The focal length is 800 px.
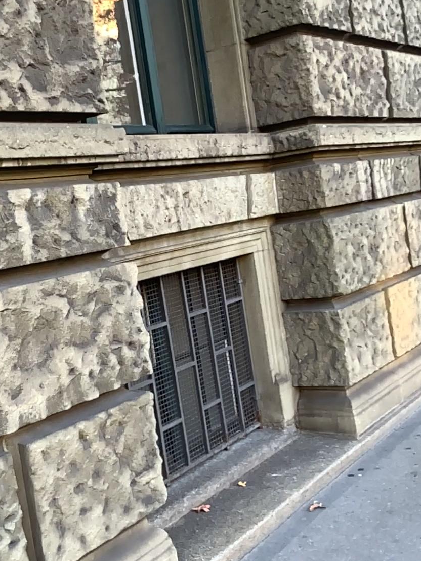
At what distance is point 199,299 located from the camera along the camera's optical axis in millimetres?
4230

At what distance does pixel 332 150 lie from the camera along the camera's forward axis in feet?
15.4

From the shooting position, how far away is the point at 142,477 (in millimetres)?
3075

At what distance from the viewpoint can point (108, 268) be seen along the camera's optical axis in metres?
2.96

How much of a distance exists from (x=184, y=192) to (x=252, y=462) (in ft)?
4.74

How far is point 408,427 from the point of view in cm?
475

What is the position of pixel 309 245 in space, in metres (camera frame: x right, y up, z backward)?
(0.57, 0.20, -4.62)

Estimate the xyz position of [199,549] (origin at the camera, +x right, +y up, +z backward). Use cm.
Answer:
(-4, -112, -339)

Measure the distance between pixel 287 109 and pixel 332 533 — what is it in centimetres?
225

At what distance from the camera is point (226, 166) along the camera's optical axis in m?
4.12

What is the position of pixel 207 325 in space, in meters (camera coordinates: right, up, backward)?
(-0.02, -0.24, -4.29)

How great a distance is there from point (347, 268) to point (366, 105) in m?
1.05

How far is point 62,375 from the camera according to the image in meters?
2.74

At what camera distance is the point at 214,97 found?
4562 millimetres

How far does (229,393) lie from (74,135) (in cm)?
209

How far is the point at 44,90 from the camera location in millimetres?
2762
